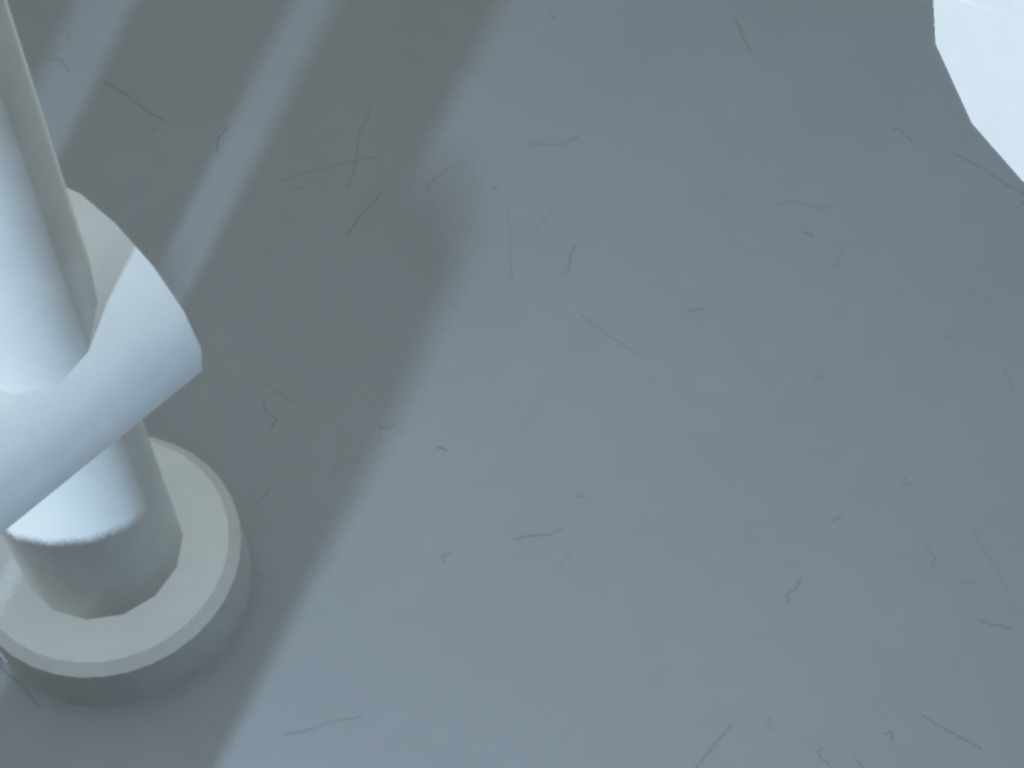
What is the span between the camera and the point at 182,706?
742 mm

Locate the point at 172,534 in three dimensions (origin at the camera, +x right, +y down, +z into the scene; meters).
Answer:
(-0.124, 0.055, 0.724)

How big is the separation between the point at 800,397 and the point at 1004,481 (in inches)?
3.42

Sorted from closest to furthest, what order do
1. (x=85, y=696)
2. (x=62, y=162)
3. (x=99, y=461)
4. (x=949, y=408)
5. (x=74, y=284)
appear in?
(x=74, y=284)
(x=99, y=461)
(x=85, y=696)
(x=949, y=408)
(x=62, y=162)

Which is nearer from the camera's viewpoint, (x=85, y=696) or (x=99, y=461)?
(x=99, y=461)

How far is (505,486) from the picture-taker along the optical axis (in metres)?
0.788

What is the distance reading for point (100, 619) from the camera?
2.373ft

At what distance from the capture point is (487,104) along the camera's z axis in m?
0.894

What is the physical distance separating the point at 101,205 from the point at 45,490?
0.276 metres

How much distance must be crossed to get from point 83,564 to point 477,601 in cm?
15.5

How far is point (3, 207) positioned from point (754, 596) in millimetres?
350

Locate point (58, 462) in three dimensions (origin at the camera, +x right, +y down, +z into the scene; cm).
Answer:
(-13.9, 2.4, 61.1)

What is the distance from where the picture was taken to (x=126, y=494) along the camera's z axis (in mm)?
672

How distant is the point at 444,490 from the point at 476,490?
1.3 centimetres

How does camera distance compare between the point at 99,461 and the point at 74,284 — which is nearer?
the point at 74,284

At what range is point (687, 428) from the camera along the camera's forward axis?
2.625 feet

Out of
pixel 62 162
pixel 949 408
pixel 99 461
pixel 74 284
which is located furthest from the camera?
pixel 62 162

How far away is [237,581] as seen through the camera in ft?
2.429

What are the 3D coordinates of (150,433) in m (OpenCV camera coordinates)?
(-0.147, 0.020, 0.806)

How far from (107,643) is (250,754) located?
67 mm

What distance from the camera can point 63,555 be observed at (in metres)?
0.682

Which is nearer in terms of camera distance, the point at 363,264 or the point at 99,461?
the point at 99,461

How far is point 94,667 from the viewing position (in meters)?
0.715
